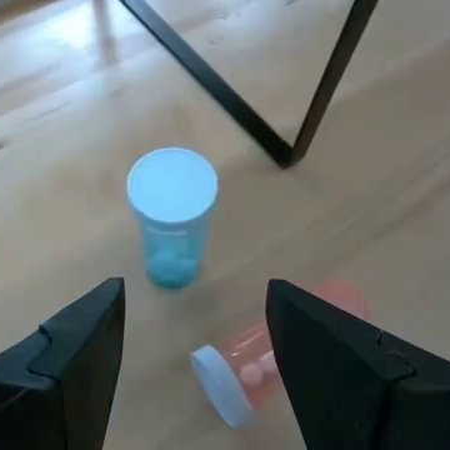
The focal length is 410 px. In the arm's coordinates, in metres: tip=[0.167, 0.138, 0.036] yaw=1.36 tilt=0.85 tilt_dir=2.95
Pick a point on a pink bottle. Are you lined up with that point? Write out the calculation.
Pink bottle: pixel (265, 368)
Where the gripper would land if it went straight down: (195, 344)
Offset right in the image: about 0.025 m
Offset up in the image: about -0.009 m
Image right, in the arm's axes = (cos(yaw), sin(yaw)) = (cos(1.36), sin(1.36)) = (0.209, 0.978)
Image up, in the arm's axes = (-sin(yaw), cos(yaw)) = (-0.978, 0.209)
Move = offset right * image right + offset up * image up = 0.025 * (0.209, 0.978) + (-0.009) * (-0.978, 0.209) = (0.014, 0.023) m
Target = tip + move = (0.167, 0.138) + (0.014, 0.023) = (0.181, 0.161) m
Distance to move = sqrt(0.014^2 + 0.023^2) = 0.027 m
Lined up (within 0.02 m)? 0.027 >= 0.02, so no
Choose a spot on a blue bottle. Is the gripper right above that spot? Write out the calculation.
Blue bottle: pixel (173, 231)
Where the gripper would land if it went straight down: (195, 344)
Offset right in the image: about -0.008 m
Offset up in the image: about 0.020 m
Image right, in the arm's axes = (cos(yaw), sin(yaw)) = (cos(1.36), sin(1.36)) = (0.209, 0.978)
Image up, in the arm's axes = (-sin(yaw), cos(yaw)) = (-0.978, 0.209)
Move = offset right * image right + offset up * image up = -0.008 * (0.209, 0.978) + 0.020 * (-0.978, 0.209) = (-0.021, -0.004) m
Target = tip + move = (0.167, 0.138) + (-0.021, -0.004) = (0.146, 0.134) m
Distance to move = sqrt((-0.021)^2 + (-0.004)^2) = 0.021 m
Lined up (within 0.02 m)? 0.021 >= 0.02, so no
